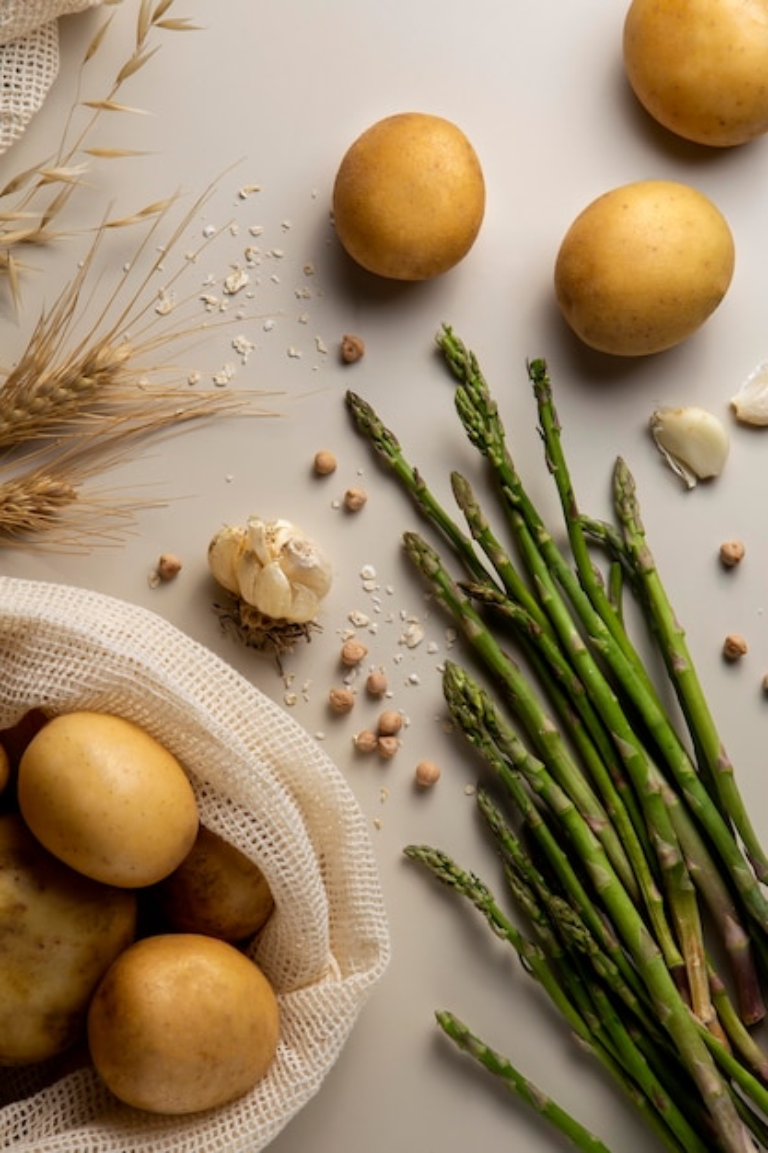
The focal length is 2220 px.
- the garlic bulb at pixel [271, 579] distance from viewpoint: 74.8 centimetres
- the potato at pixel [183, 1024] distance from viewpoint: 67.3 centimetres
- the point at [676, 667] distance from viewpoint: 76.2 centimetres
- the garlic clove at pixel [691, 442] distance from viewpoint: 78.0 centimetres
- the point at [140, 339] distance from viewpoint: 78.1 centimetres
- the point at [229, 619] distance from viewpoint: 77.6 centimetres
